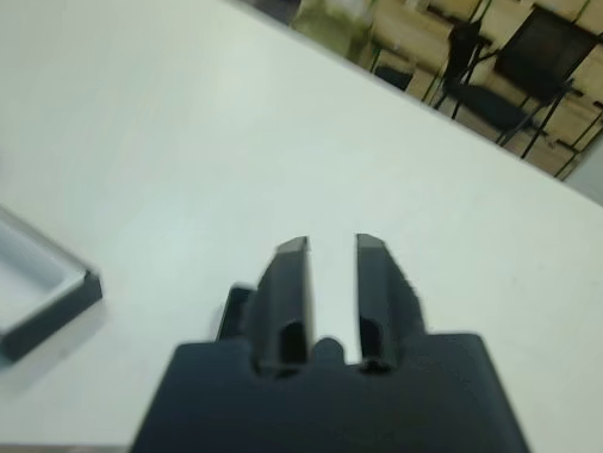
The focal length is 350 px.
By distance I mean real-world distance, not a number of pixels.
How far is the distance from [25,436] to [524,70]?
2.471m

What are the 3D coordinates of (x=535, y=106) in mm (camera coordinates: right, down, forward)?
(1367, -703, 2010)

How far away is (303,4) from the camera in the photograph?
2302 mm

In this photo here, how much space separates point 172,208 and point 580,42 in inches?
94.98

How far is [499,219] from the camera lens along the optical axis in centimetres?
38.3

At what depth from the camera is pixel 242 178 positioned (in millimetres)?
305

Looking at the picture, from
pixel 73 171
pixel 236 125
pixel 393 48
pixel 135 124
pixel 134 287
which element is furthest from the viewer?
pixel 393 48

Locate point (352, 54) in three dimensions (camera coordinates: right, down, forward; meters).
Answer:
(0.328, -1.093, 2.344)

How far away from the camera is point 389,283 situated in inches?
3.37

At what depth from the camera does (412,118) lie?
53.5 centimetres

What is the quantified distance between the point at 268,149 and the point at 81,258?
0.192 meters

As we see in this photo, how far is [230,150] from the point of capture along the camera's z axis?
331mm

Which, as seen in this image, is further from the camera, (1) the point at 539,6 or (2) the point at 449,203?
(1) the point at 539,6

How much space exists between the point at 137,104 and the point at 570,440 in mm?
426

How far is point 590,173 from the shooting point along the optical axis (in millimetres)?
2016

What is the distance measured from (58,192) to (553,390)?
356mm

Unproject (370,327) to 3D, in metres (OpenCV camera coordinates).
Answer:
(0.015, 0.022, 0.076)

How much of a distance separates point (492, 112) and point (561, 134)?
29.12 inches

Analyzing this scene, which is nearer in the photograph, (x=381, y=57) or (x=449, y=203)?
(x=449, y=203)

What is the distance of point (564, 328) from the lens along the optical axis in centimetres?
27.5

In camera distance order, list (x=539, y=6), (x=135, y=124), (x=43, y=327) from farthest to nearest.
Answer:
1. (x=539, y=6)
2. (x=135, y=124)
3. (x=43, y=327)

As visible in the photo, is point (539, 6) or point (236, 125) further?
point (539, 6)

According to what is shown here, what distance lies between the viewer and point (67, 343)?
0.172m
